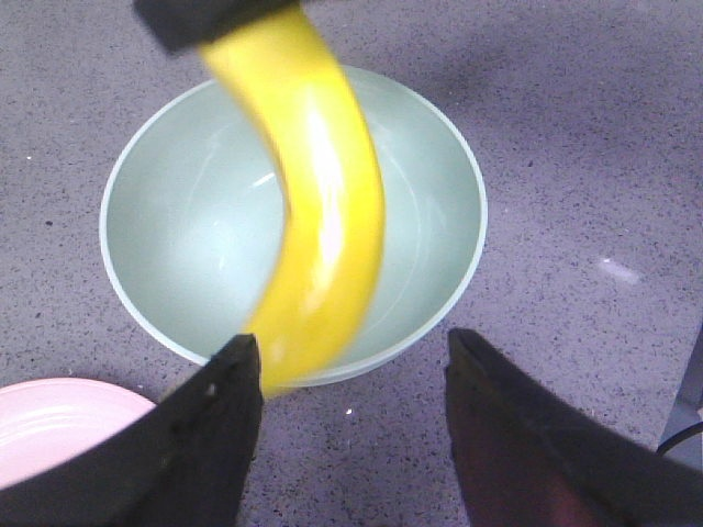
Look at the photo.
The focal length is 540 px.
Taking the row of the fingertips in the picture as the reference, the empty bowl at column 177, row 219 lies above it.
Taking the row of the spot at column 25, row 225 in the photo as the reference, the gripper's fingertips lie below it.
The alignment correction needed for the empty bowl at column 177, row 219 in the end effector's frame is 9.9 cm to the left and 2.7 cm down.
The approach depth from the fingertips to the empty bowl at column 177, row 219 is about 20.6 cm.
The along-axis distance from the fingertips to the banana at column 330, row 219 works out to 6.1 cm.
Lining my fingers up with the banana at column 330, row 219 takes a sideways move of 0.6 cm to the left.
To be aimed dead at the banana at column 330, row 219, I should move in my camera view up.
